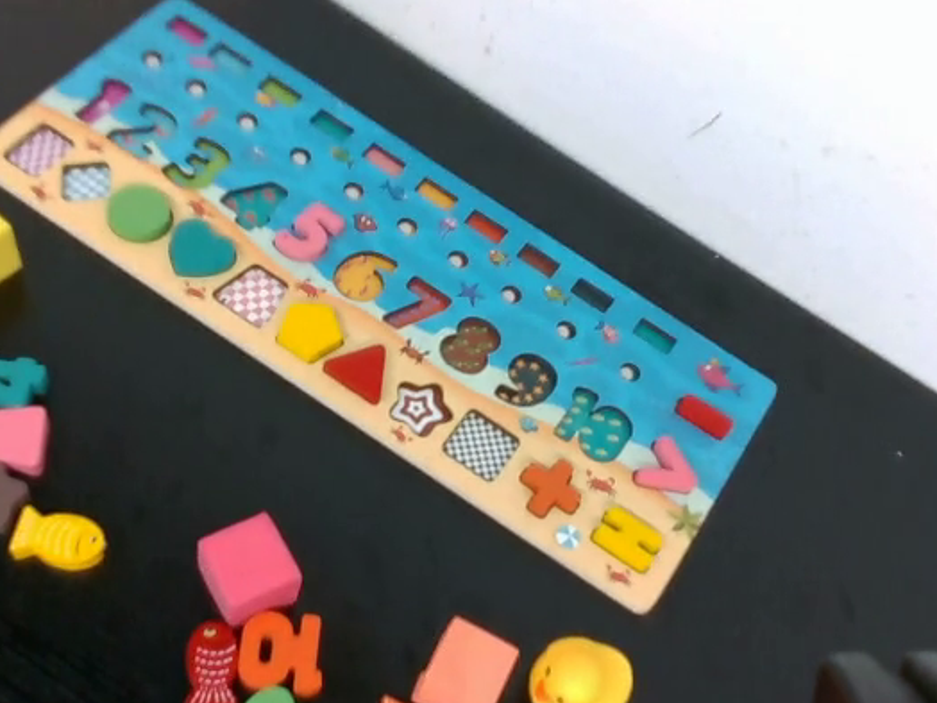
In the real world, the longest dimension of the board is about 462 millimetres.
